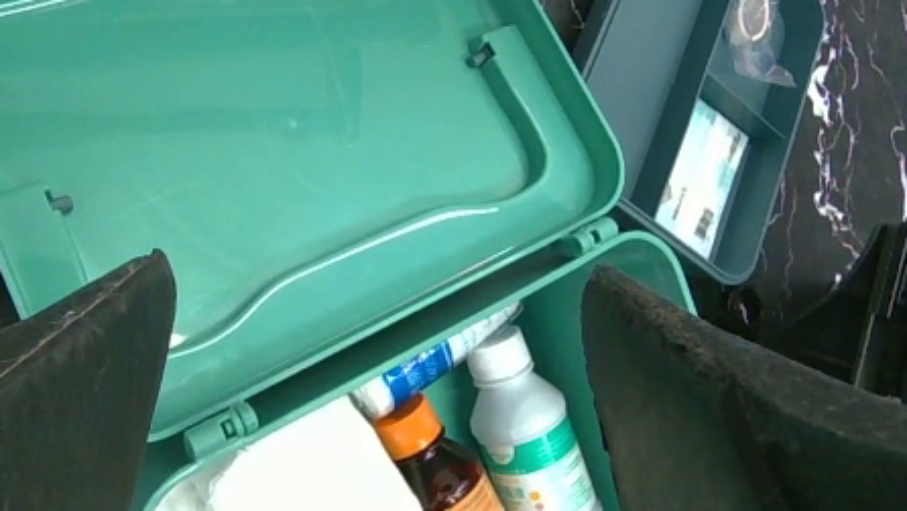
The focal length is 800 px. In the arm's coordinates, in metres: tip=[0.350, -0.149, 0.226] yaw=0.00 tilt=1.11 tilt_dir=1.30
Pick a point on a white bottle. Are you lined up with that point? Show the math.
White bottle: pixel (521, 426)
Spot straight below the gripper: (204, 293)
Error right in the picture: about 0.158 m
Error up in the picture: about -0.055 m
Picture right, in the arm's axes = (cos(yaw), sin(yaw)) = (cos(0.00), sin(0.00)) = (1.000, 0.000)
Picture up, in the arm's axes = (-sin(yaw), cos(yaw)) = (0.000, 1.000)
Move = error right * picture right + error up * picture up = 0.158 * (1.000, 0.000) + (-0.055) * (0.000, 1.000) = (0.158, -0.055) m
Target = tip + move = (0.350, -0.149) + (0.158, -0.055) = (0.508, -0.204) m
Length of the move = sqrt(0.158^2 + (-0.055)^2) = 0.167 m
Lined up (within 0.02 m)? 0.167 >= 0.02, so no
